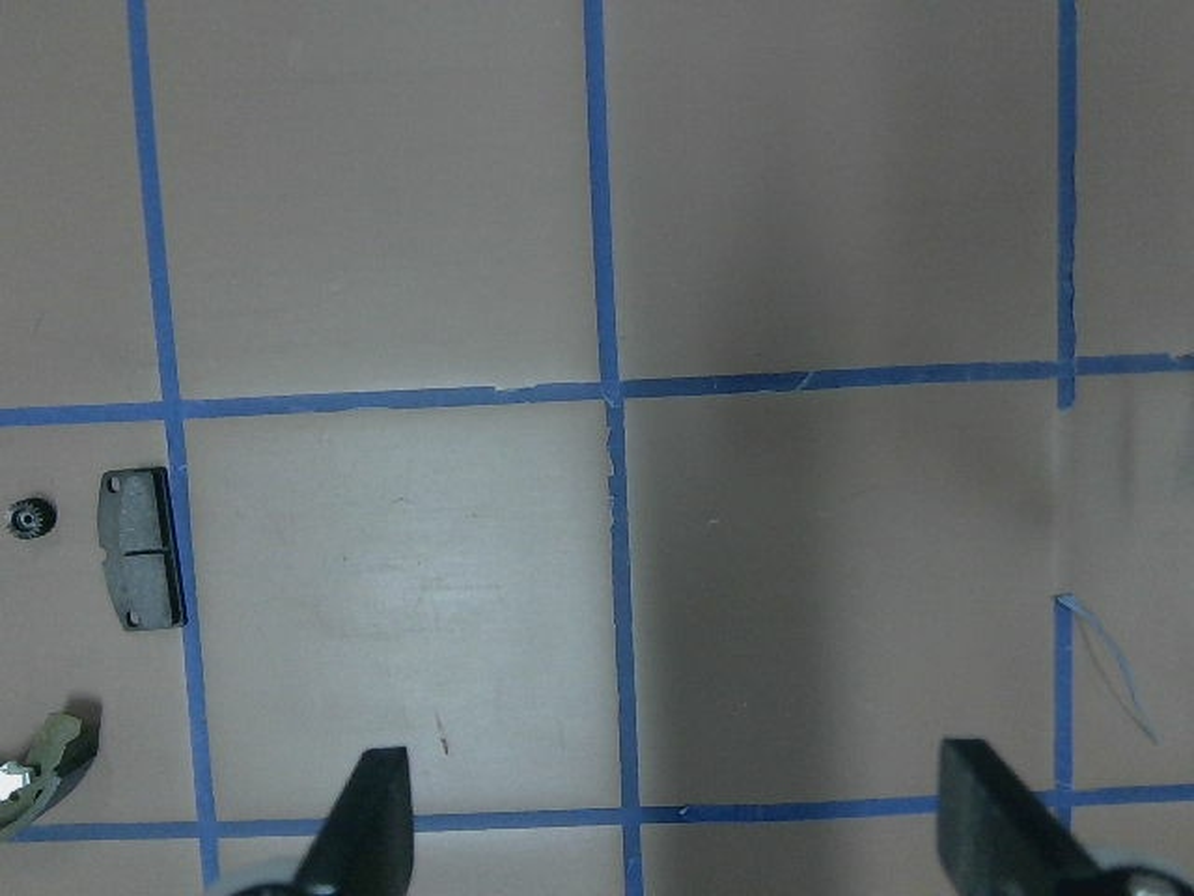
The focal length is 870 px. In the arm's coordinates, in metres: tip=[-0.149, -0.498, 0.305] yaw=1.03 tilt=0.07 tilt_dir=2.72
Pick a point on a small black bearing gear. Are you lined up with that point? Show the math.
Small black bearing gear: at (30, 518)
Where the gripper would land: (635, 532)
Error right in the picture ≈ -0.330 m
Error up in the picture ≈ 0.017 m
Picture right, in the arm's axes = (cos(yaw), sin(yaw)) = (cos(1.03), sin(1.03)) = (0.515, 0.857)
Picture up, in the arm's axes = (-sin(yaw), cos(yaw)) = (-0.857, 0.515)
Move = error right × picture right + error up × picture up = -0.330 × (0.515, 0.857) + 0.017 × (-0.857, 0.515) = (-0.185, -0.274) m
New position = tip + move = (-0.149, -0.498) + (-0.185, -0.274) = (-0.334, -0.772) m
Length of the move = √((-0.185)² + (-0.274)²) = 0.331 m
Lined up (within 0.02 m)? 0.331 ≥ 0.02, so no
